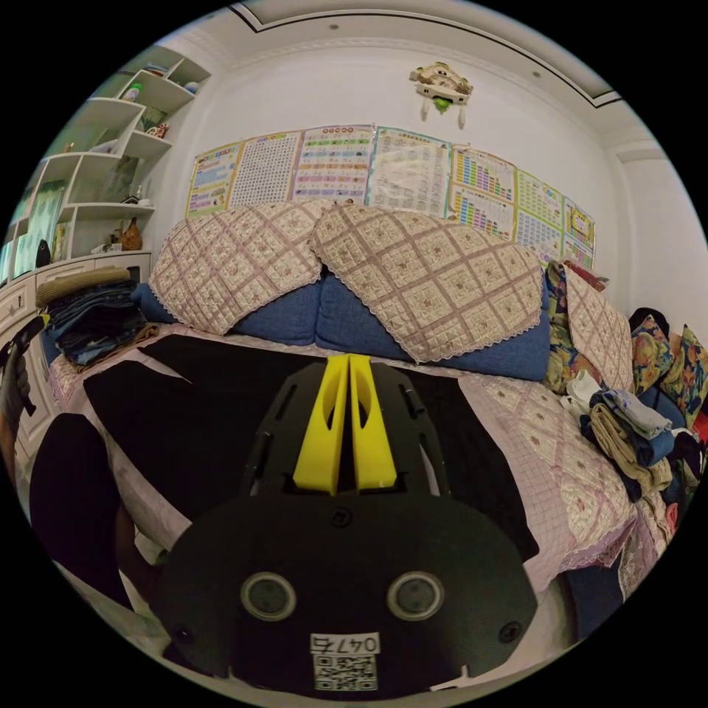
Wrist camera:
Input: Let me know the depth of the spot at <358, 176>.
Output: 115 cm
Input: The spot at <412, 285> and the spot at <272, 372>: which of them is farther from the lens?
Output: The spot at <412, 285>
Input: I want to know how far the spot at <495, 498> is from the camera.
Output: 32 cm
